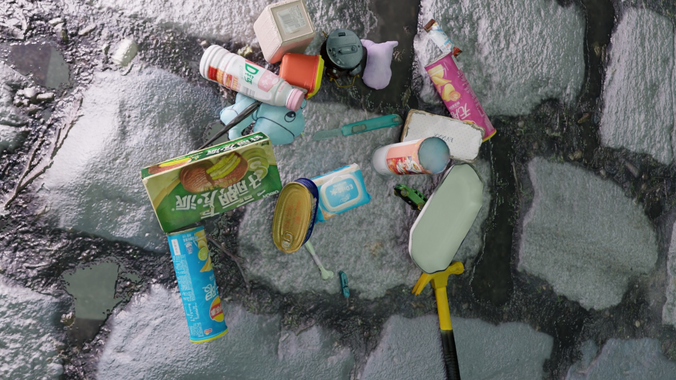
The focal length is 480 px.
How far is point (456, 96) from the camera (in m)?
1.055
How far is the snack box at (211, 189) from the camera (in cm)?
90.8
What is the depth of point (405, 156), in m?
0.933
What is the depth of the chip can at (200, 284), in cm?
91.2
